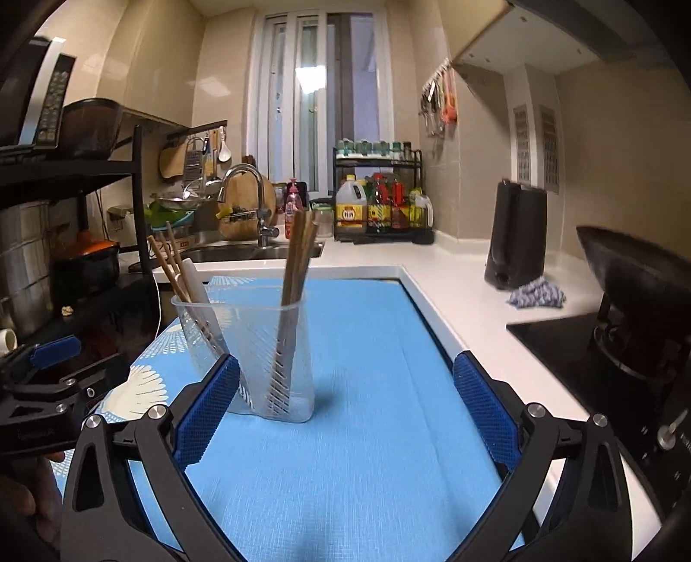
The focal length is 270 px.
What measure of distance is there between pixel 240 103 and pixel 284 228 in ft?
2.443

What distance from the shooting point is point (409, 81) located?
1.053 meters

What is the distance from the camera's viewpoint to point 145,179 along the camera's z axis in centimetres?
102.2

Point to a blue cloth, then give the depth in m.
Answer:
(537, 294), 0.439 m

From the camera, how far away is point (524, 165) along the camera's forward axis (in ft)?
2.211

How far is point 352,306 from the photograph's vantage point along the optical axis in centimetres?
58.9

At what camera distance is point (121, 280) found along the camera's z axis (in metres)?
0.647

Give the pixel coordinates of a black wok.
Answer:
[639,276]

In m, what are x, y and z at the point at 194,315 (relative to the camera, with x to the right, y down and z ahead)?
(-0.159, 0.034, 0.247)

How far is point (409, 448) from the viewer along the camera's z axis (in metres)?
0.239

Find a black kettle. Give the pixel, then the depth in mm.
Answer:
(516, 236), 475 mm

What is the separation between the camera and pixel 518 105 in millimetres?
616

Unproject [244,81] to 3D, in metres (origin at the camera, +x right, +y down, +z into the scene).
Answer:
(-0.540, -1.082, 1.039)

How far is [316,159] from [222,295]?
0.971 metres

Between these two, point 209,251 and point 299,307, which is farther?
point 209,251

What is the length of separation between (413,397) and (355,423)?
3.48 inches

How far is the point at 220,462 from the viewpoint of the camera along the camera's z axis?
210 millimetres

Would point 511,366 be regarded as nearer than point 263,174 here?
Yes

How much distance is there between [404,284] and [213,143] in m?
1.192

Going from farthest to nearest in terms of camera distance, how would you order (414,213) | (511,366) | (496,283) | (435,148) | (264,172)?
(264,172) → (414,213) → (435,148) → (496,283) → (511,366)

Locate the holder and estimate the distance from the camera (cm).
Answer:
(254,349), 25.3 cm

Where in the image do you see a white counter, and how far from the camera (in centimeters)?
(458,294), 52.1 centimeters
